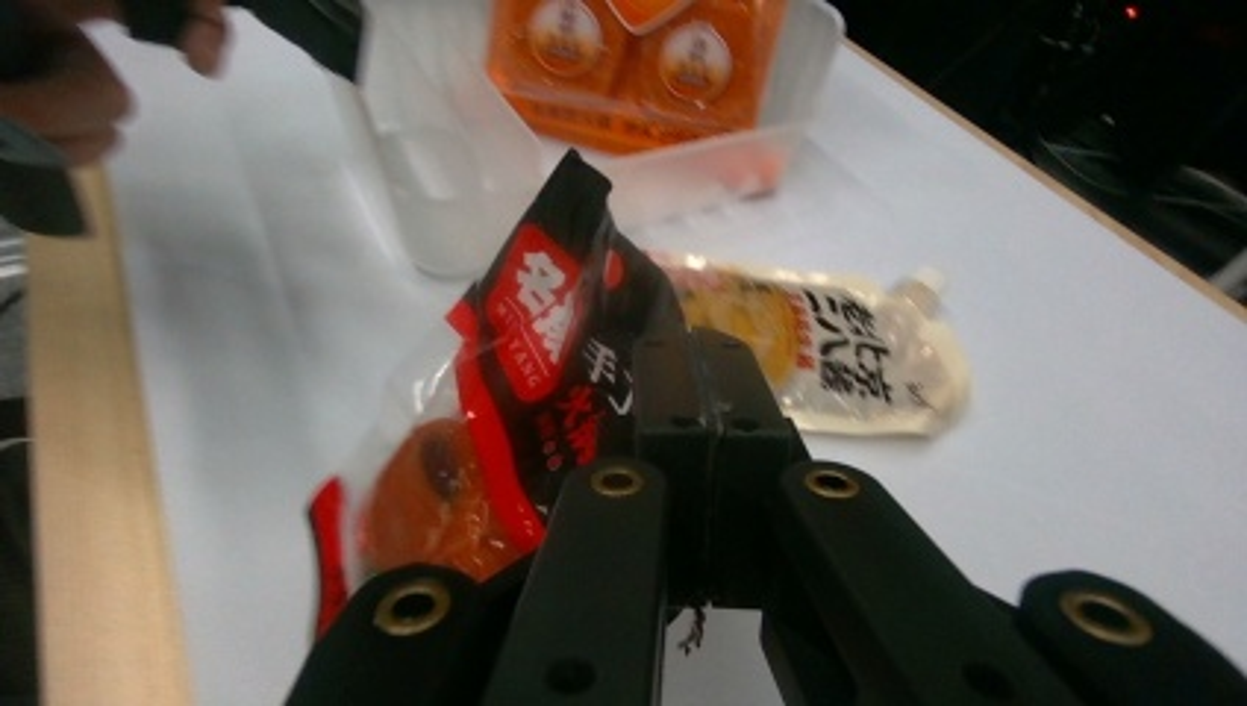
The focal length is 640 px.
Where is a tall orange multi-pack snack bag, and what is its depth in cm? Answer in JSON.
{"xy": [624, 75], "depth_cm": 33.4}
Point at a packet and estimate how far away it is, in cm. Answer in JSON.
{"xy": [860, 354], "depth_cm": 27.5}
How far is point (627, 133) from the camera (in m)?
0.35
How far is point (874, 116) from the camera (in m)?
0.44
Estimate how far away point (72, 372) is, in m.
0.25
